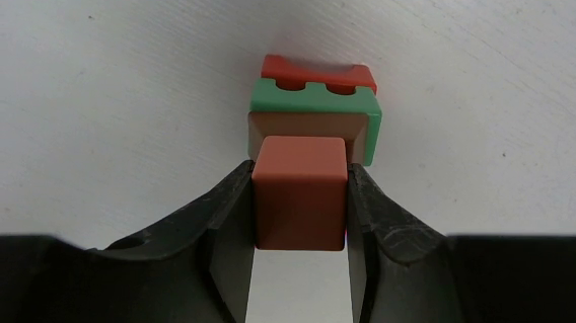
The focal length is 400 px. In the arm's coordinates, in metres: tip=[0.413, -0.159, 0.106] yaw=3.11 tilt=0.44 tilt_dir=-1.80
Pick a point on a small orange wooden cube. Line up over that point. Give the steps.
Small orange wooden cube: pixel (300, 170)
Where the gripper would land: (302, 171)
Gap right in the picture ≈ -0.001 m
Gap up in the picture ≈ 0.012 m
Picture right, in the arm's axes = (cos(yaw), sin(yaw)) = (cos(3.11), sin(3.11)) = (-1.000, 0.032)
Picture up, in the arm's axes = (-sin(yaw), cos(yaw)) = (-0.032, -1.000)
Move = gap right · picture right + gap up · picture up = -0.001 · (-1.000, 0.032) + 0.012 · (-0.032, -1.000) = (0.001, -0.012) m
New position = tip + move = (0.413, -0.159) + (0.001, -0.012) = (0.414, -0.171) m
Distance to move = √(0.001² + (-0.012)²) = 0.012 m
Lined up before moving (within 0.02 m)? 0.012 < 0.02, so yes
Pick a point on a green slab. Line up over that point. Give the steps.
Green slab: pixel (314, 97)
Where the gripper would land: (302, 171)
Gap right in the picture ≈ 0.008 m
Gap up in the picture ≈ 0.013 m
Picture right, in the arm's axes = (cos(yaw), sin(yaw)) = (cos(3.11), sin(3.11)) = (-1.000, 0.032)
Picture up, in the arm's axes = (-sin(yaw), cos(yaw)) = (-0.032, -1.000)
Move = gap right · picture right + gap up · picture up = 0.008 · (-1.000, 0.032) + 0.013 · (-0.032, -1.000) = (-0.008, -0.013) m
New position = tip + move = (0.413, -0.159) + (-0.008, -0.013) = (0.405, -0.172) m
Distance to move = √((-0.008)² + (-0.013)²) = 0.015 m
Lined up before moving (within 0.02 m)? 0.015 < 0.02, so yes
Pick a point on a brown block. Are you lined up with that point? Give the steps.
Brown block: pixel (348, 127)
Where the gripper would land: (302, 171)
Gap right in the picture ≈ 0.020 m
Gap up in the picture ≈ 0.008 m
Picture right, in the arm's axes = (cos(yaw), sin(yaw)) = (cos(3.11), sin(3.11)) = (-1.000, 0.032)
Picture up, in the arm's axes = (-sin(yaw), cos(yaw)) = (-0.032, -1.000)
Move = gap right · picture right + gap up · picture up = 0.020 · (-1.000, 0.032) + 0.008 · (-0.032, -1.000) = (-0.020, -0.007) m
New position = tip + move = (0.413, -0.159) + (-0.020, -0.007) = (0.393, -0.166) m
Distance to move = √((-0.020)² + (-0.007)²) = 0.021 m
Lined up (within 0.02 m)? 0.021 ≥ 0.02, so no
